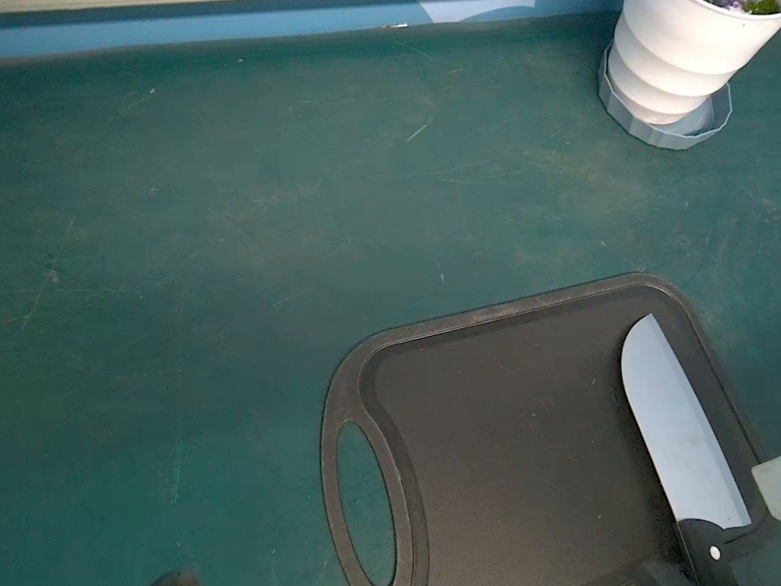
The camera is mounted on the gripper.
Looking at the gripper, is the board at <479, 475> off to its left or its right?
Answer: right
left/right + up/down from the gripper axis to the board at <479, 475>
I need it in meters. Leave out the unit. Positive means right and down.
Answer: (0.04, 0.14)
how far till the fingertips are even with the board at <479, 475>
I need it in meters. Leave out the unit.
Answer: 0.15
